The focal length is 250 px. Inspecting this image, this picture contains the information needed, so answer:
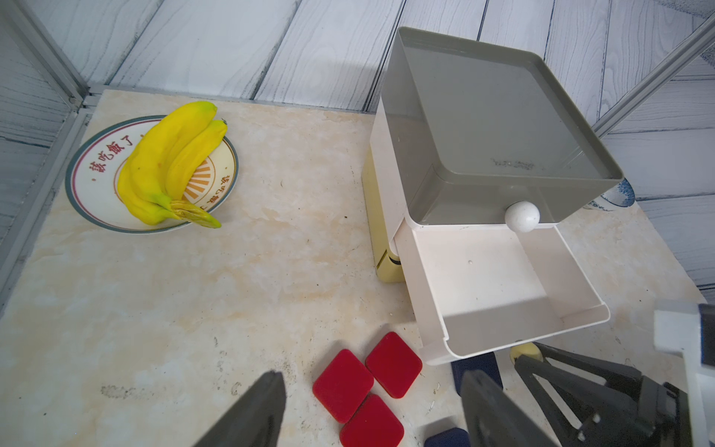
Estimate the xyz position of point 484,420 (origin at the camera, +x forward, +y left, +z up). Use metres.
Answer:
(0.074, -0.035, -0.051)

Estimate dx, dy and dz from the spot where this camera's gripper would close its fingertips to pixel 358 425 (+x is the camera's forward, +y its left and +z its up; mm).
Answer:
(173, 8, -139)

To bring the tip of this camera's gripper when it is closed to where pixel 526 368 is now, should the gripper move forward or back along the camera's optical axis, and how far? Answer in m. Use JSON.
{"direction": "forward", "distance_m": 0.133}

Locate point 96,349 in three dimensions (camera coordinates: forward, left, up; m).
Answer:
(0.265, 0.287, -0.112)

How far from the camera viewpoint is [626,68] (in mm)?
579

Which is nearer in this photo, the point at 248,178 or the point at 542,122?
the point at 542,122

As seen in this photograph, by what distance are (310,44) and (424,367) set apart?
1.696ft

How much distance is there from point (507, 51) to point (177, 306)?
1.626 feet

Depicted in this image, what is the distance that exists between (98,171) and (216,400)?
329mm

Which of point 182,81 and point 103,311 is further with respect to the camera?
point 182,81

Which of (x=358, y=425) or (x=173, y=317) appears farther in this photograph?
(x=173, y=317)

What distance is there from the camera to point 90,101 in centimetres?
40.4

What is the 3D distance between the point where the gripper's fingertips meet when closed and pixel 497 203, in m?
0.21

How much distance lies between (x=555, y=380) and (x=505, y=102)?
0.26 meters

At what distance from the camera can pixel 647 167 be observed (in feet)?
2.02

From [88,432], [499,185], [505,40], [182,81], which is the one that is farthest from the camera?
[505,40]

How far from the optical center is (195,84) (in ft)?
1.49

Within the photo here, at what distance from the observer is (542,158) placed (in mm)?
236

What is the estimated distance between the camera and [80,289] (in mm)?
285

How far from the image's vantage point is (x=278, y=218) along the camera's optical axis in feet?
1.24

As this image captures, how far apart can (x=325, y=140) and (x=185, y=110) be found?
21.5 cm

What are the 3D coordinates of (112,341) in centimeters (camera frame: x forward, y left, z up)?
(27.1, 27.7, -10.6)

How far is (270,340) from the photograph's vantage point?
0.999 ft

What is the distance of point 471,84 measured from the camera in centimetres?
26.8

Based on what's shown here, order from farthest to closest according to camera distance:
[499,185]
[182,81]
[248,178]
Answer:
[182,81] > [248,178] > [499,185]

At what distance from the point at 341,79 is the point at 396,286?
39.1 centimetres

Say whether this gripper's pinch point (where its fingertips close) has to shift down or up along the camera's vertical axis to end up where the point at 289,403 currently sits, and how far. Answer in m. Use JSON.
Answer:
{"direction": "down", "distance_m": 0.125}
